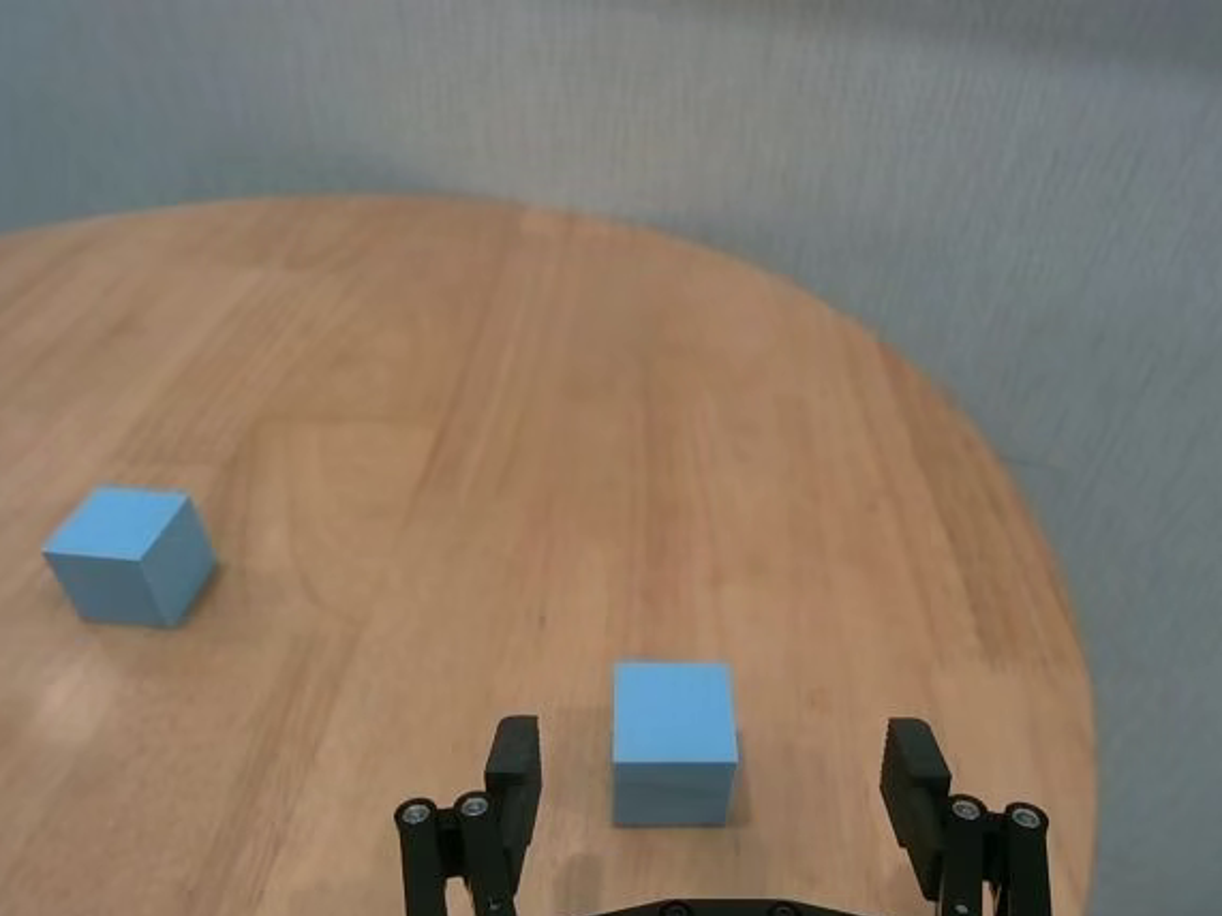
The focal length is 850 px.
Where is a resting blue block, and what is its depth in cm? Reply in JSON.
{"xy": [131, 557], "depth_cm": 24.2}
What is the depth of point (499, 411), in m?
0.357
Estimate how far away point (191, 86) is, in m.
0.540
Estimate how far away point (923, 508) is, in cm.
32.1
